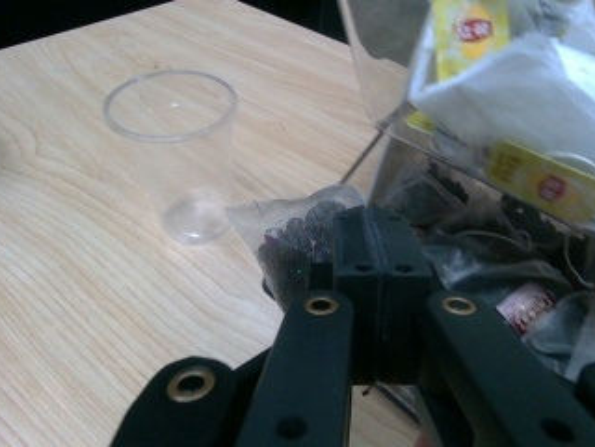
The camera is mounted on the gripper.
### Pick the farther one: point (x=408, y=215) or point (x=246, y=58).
point (x=246, y=58)

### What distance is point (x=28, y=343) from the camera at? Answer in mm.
229

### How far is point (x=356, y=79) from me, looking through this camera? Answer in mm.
446

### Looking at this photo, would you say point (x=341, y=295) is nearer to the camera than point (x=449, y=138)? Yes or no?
yes

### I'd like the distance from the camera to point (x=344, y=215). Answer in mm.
123

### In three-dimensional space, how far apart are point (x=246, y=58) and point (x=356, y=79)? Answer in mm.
129

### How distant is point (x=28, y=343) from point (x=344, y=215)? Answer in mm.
204

